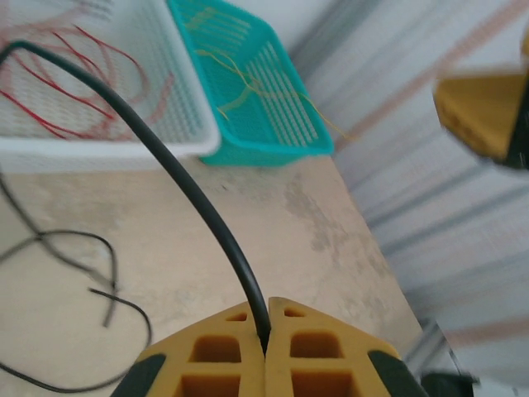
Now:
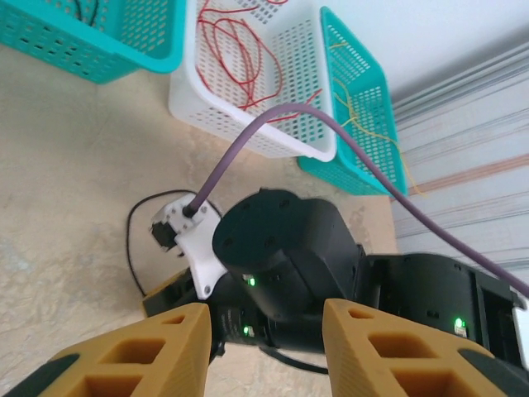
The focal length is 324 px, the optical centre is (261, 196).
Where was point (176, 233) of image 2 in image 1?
out of view
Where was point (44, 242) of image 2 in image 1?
out of view
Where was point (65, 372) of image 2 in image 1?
on the gripper
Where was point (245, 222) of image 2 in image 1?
moved
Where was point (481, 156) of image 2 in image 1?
[401, 76]
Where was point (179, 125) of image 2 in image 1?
[17, 178]
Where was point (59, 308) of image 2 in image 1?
out of view
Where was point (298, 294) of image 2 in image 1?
moved
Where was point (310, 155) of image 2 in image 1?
[183, 155]
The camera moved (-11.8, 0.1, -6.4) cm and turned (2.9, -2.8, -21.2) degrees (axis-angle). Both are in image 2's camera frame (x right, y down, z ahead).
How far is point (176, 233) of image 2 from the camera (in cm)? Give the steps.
Same point in image 1: out of view, so can't triangulate
Depth ≈ 24.4 cm
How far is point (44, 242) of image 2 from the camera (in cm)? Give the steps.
Same point in image 1: out of view, so can't triangulate
Depth ≈ 28.1 cm
